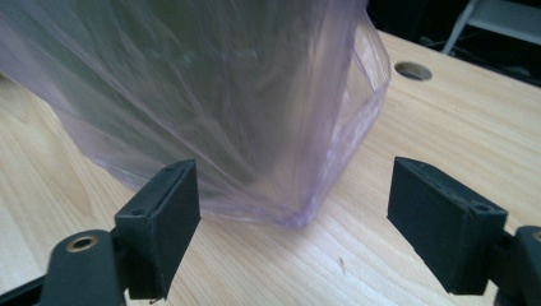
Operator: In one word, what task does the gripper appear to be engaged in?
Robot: Grasping
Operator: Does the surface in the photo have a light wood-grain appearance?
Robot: Yes, the surface has a light wood-grain appearance.
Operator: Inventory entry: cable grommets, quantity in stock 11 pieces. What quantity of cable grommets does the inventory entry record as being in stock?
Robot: The inventory entry records 11 pieces in stock.
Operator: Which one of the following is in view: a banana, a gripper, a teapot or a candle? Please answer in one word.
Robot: Gripper
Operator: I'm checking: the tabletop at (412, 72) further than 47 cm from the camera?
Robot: No.
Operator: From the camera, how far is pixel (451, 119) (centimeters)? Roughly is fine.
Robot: 31 cm.
